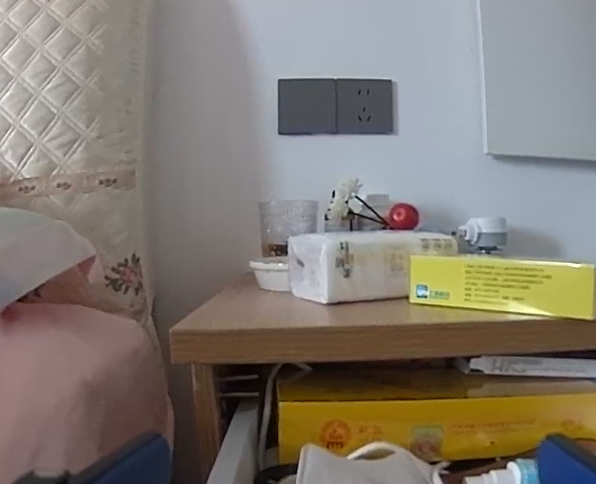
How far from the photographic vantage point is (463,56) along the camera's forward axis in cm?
82.7

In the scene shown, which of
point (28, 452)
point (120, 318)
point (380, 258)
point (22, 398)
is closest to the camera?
point (28, 452)

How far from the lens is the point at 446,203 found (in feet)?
2.75

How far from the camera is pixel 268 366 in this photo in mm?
461

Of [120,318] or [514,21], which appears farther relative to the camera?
[514,21]

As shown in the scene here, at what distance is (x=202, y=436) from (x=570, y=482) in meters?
0.34

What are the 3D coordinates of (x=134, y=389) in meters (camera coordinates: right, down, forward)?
(-0.169, 0.145, 0.544)

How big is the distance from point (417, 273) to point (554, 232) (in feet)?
1.61

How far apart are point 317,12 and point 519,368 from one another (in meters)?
0.62

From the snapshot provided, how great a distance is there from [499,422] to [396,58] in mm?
603

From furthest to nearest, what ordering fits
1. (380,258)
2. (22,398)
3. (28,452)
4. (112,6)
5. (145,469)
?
(112,6) > (380,258) > (22,398) > (28,452) > (145,469)

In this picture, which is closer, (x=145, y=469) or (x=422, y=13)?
(x=145, y=469)

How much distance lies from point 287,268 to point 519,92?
19.75 inches

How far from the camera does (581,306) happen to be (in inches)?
14.31

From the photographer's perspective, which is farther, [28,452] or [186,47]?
[186,47]

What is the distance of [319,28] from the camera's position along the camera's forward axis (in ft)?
2.70

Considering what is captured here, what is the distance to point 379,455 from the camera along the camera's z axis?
37.5 cm

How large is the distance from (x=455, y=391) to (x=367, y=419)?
77 mm

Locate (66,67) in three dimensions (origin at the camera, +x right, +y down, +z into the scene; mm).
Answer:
(-310, -236, 685)

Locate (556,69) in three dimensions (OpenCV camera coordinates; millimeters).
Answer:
(401, -284, 805)

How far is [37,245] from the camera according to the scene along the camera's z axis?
0.50 metres

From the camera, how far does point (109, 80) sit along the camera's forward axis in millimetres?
703

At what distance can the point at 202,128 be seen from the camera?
32.43 inches
